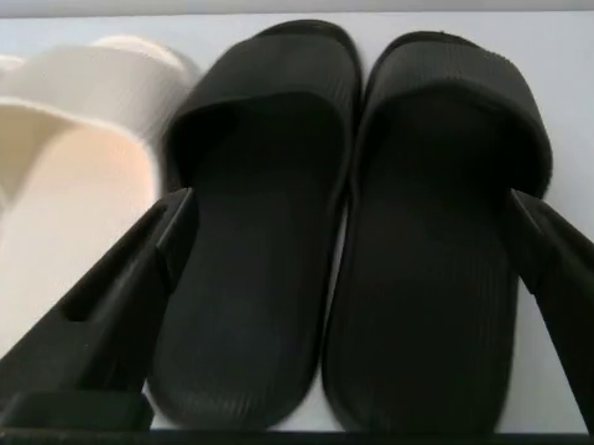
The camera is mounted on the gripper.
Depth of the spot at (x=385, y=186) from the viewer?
217 mm

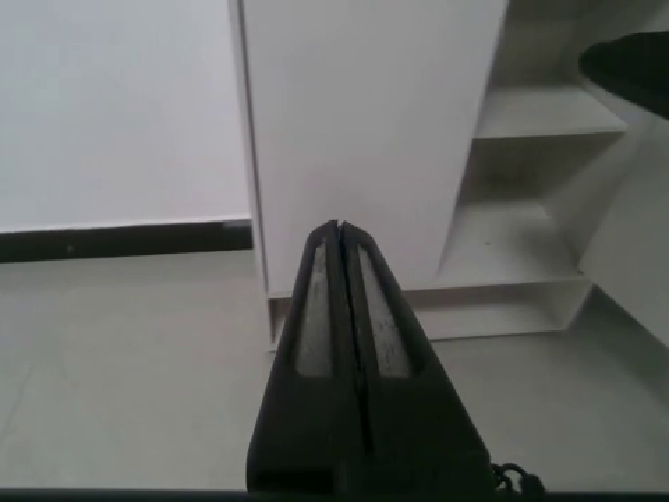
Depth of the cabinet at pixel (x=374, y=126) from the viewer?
535 mm

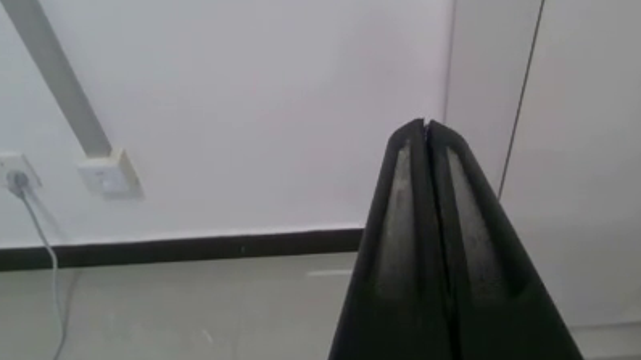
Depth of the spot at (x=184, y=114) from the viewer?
904 mm

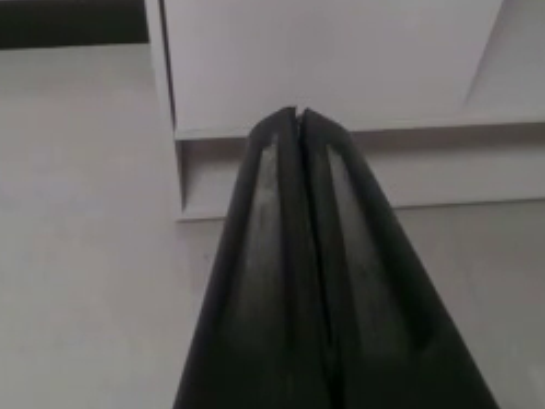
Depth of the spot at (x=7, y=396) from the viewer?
644 mm

